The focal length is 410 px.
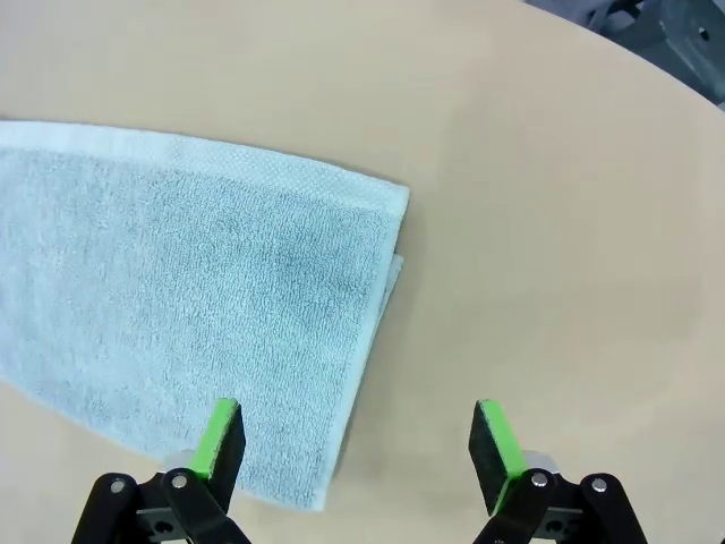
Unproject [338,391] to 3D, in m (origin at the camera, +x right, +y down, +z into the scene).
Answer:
(-0.014, 0.058, 0.210)

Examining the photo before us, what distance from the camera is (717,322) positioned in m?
0.197

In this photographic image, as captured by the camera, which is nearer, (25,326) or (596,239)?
(596,239)

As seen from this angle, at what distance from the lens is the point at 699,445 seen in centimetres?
21.7

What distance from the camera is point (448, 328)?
20.2 centimetres

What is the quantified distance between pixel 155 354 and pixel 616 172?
0.889ft

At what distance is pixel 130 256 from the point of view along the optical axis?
7.82 inches

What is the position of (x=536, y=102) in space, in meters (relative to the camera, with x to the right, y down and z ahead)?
(0.085, -0.088, 0.177)

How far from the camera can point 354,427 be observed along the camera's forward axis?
21.5cm

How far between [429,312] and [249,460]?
0.137 m

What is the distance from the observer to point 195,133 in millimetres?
185

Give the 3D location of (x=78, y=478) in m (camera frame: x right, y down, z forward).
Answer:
(-0.224, 0.155, 0.238)

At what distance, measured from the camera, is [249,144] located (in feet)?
0.611

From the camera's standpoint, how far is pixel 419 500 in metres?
0.225

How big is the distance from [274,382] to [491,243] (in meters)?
0.132

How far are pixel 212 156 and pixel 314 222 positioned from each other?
2.43 inches

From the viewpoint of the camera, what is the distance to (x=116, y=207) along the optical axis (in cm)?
19.3

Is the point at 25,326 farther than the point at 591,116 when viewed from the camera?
Yes

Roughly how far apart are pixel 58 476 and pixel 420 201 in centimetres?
34.5

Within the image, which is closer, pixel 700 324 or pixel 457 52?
pixel 457 52

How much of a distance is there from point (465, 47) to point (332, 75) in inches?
2.61
